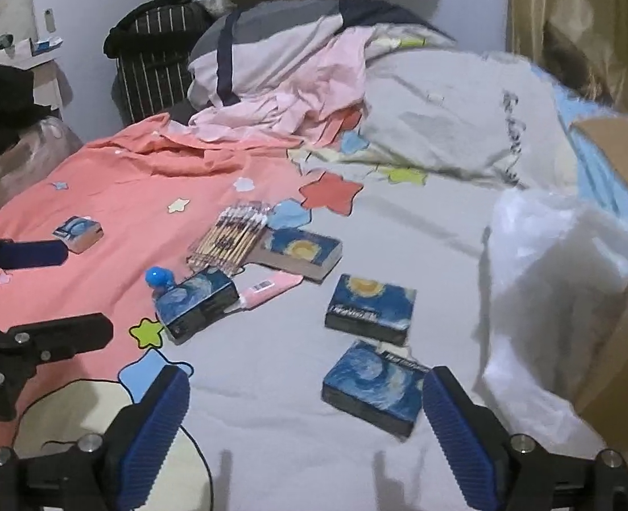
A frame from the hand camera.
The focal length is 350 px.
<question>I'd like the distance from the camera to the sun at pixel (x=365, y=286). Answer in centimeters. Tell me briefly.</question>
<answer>From the lens, the sun at pixel (x=365, y=286) is about 27.0 centimeters away.</answer>
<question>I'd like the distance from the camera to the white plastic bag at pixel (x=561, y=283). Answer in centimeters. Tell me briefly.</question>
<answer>From the lens, the white plastic bag at pixel (x=561, y=283) is about 25.8 centimeters away.</answer>
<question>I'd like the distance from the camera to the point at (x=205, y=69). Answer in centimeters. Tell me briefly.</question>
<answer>From the lens, the point at (x=205, y=69) is about 62.0 centimeters away.</answer>
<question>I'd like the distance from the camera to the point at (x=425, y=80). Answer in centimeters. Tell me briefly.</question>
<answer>From the lens, the point at (x=425, y=80) is about 49.8 centimeters away.</answer>
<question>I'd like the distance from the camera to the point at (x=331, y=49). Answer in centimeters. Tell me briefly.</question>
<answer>From the lens, the point at (x=331, y=49) is about 56.3 centimeters away.</answer>
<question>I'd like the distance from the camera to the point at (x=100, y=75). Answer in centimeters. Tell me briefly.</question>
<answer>From the lens, the point at (x=100, y=75) is about 95.7 centimeters away.</answer>
